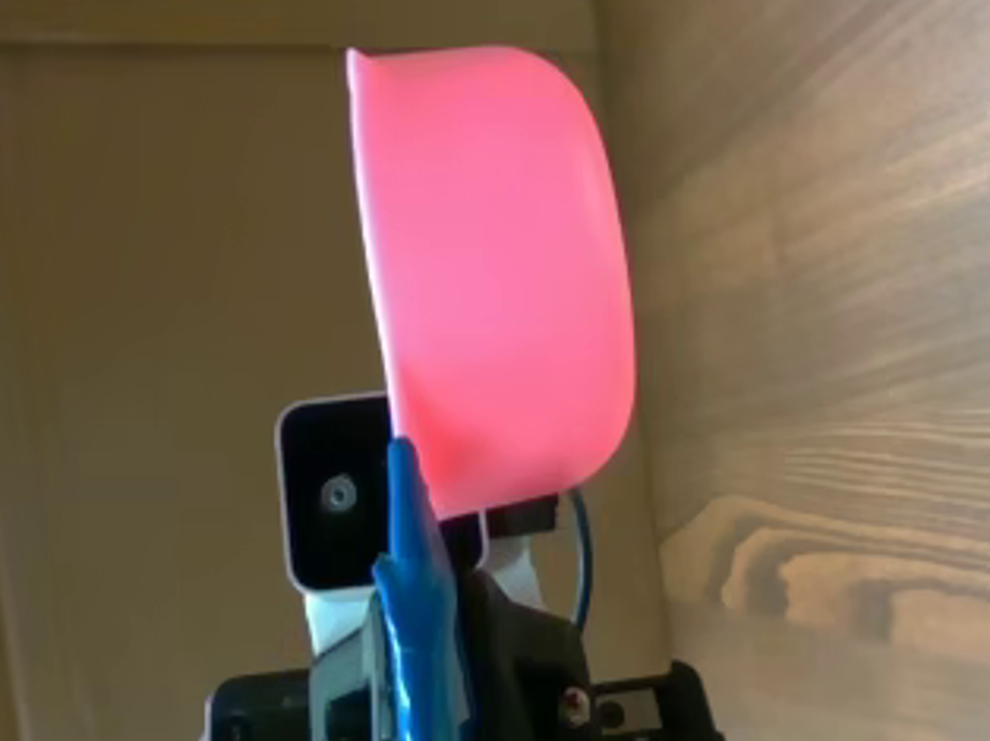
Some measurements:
Input: I'm about to grab the pink scoop seen at (487, 193). How wide is it (cm)? Just the number.
Output: 3.4
Input: Report the longest visible dimension of the pink scoop seen at (487, 193). Answer in cm. Just the number.
Output: 6.2
Input: What's the depth to the pink scoop seen at (487, 193) (cm)? Just the number.
Output: 13.4
